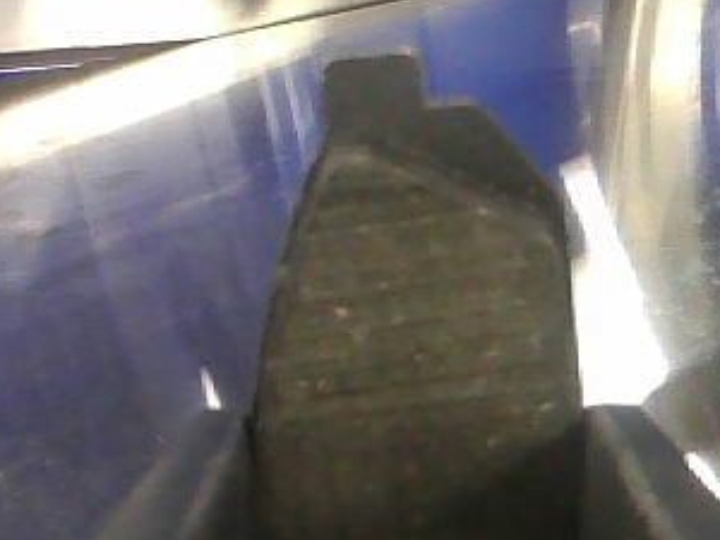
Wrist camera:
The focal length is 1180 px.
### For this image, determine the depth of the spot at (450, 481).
0.11 m

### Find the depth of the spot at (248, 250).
0.53 m

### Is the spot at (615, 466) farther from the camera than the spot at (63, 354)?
No

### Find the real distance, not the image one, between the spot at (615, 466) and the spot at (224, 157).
0.50 m

